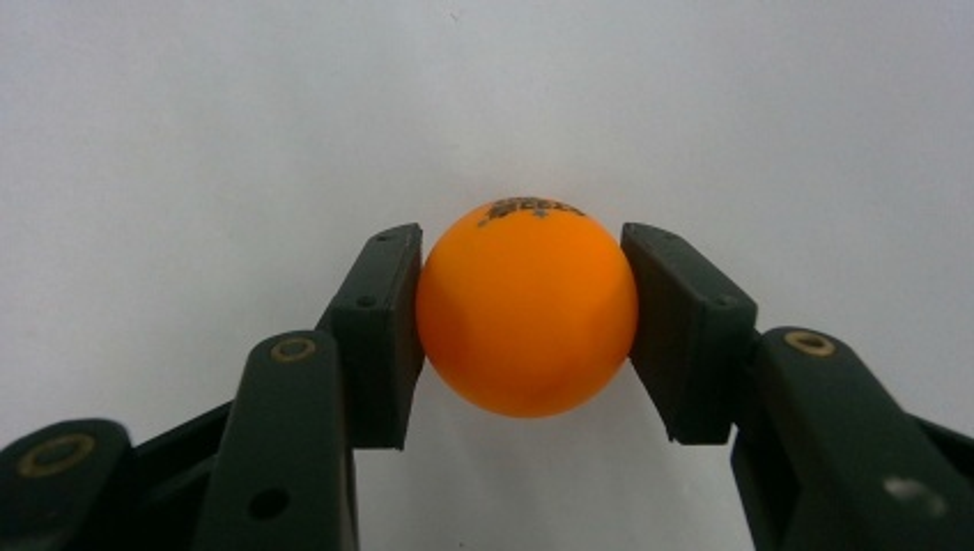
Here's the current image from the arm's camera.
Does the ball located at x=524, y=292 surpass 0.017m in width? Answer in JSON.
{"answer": true}
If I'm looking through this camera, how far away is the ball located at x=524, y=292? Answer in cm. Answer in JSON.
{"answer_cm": 8.7}
